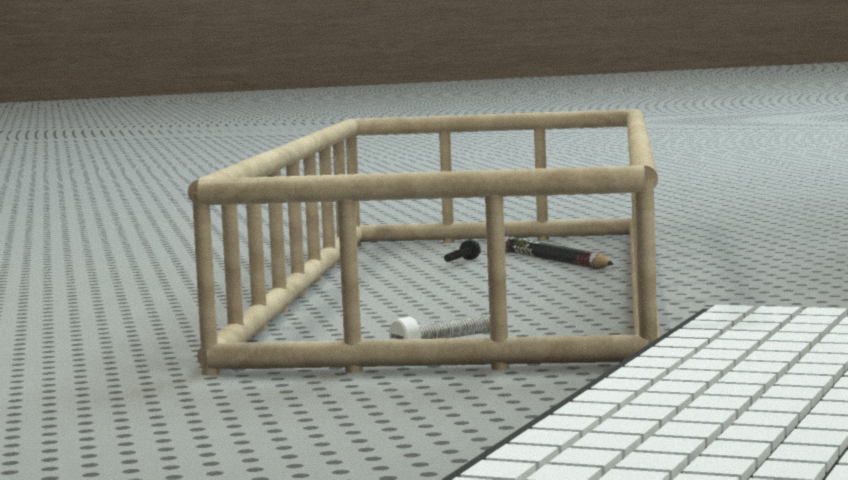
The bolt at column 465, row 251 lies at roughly 101.3 cm from the camera.
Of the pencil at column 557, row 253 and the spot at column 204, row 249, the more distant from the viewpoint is the pencil at column 557, row 253.
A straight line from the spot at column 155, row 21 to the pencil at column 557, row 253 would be 290.8 cm long.
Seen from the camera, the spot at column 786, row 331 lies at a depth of 67.0 cm.
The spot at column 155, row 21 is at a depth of 378.9 cm.
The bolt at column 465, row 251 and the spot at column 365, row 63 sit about 291.4 cm from each other.
